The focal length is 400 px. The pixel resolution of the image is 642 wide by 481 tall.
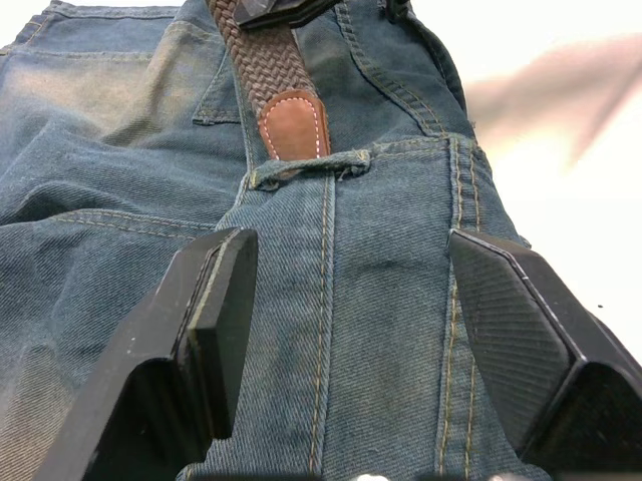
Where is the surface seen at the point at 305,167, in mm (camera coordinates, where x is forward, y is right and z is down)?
(172, -6, -31)

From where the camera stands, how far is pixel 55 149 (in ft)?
0.774

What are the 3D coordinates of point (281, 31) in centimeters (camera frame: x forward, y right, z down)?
(19.5, -1.9, -10.4)

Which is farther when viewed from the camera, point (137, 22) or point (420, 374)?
point (137, 22)

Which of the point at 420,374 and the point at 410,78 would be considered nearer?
the point at 420,374

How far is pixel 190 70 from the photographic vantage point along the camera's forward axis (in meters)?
0.268

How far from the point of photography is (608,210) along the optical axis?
181 millimetres

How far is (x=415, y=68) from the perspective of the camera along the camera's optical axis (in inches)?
9.18

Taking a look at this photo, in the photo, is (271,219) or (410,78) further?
(410,78)

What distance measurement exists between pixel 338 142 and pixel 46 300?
6.19 inches

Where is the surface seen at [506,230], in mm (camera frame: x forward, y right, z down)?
(153, 73, -3)

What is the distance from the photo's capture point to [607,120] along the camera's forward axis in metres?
0.217

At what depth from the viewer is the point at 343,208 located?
0.152 m

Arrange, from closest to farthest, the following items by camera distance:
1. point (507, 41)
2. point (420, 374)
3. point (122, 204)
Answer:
1. point (420, 374)
2. point (122, 204)
3. point (507, 41)

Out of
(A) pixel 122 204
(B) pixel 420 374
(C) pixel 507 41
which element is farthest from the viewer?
(C) pixel 507 41

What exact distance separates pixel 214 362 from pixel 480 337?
0.180 feet

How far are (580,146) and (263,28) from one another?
6.95 inches

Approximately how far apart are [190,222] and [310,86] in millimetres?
88

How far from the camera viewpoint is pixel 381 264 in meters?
0.138

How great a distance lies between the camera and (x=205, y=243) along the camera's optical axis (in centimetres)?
7.8

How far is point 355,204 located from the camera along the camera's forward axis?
15.3 cm

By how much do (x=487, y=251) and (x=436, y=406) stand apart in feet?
0.194

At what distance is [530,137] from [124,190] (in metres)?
0.220
